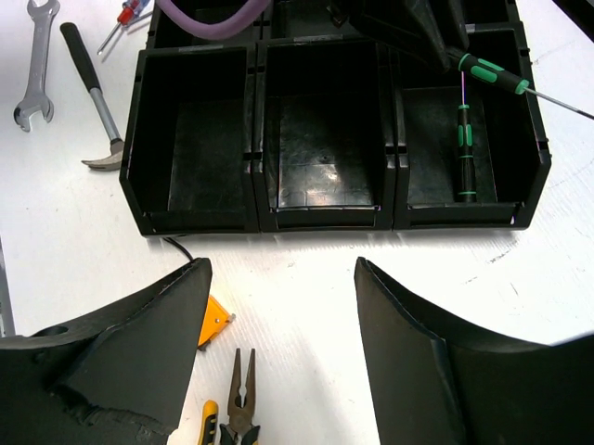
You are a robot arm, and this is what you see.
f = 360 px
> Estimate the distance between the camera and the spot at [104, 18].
Around 49.8 cm
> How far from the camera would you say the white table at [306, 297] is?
Around 35.0 cm
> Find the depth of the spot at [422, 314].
Around 8.9 cm
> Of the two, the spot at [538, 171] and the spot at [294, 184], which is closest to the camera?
The spot at [538, 171]
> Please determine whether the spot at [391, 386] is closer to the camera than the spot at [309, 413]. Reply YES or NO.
YES
